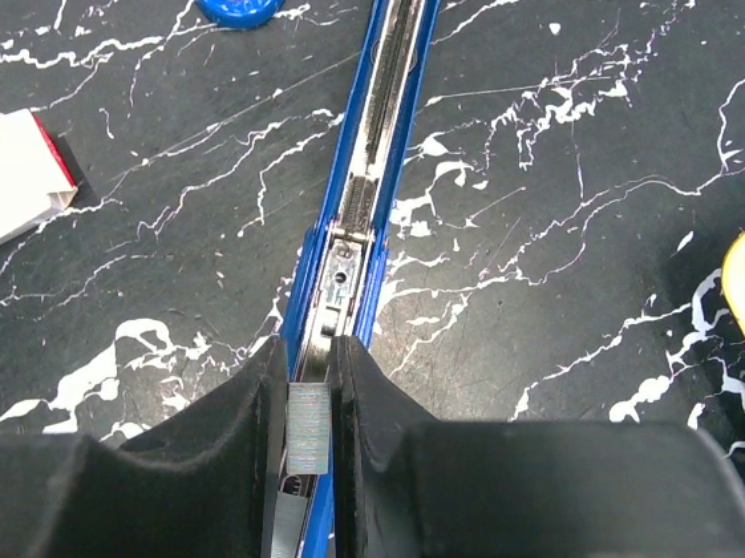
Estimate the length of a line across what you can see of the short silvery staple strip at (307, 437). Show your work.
Physical size ~ 2.7 cm
Opposite edges: (306, 474), (310, 382)
Apparent size = sqrt((310 - 306)**2 + (474 - 382)**2) = 92 px
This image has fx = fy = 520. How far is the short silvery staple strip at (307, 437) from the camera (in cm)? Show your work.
Distance from the camera = focal length * physical size / apparent size = 520 * 2.7 / 92 = 15.3 cm
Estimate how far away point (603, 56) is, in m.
0.215
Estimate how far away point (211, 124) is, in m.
0.207
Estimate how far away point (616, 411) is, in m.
0.200
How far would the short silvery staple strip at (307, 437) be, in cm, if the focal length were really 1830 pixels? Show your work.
Distance from the camera = focal length * physical size / apparent size = 1830 * 2.7 / 92 = 53.7 cm
